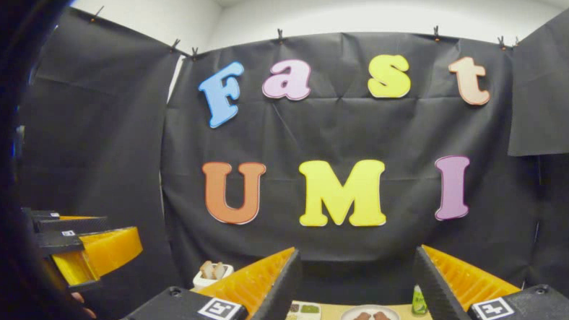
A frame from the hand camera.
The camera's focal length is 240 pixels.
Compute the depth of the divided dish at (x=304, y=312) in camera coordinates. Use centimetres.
Estimated at 69.4 cm.
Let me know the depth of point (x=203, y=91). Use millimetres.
Roughly 1072 mm.
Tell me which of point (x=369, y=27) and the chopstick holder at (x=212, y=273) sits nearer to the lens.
Looks like the chopstick holder at (x=212, y=273).
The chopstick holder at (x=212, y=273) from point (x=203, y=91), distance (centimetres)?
The distance is about 90.3 cm.
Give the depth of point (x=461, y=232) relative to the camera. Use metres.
It's 0.728 m away.
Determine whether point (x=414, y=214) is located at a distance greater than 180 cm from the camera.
no
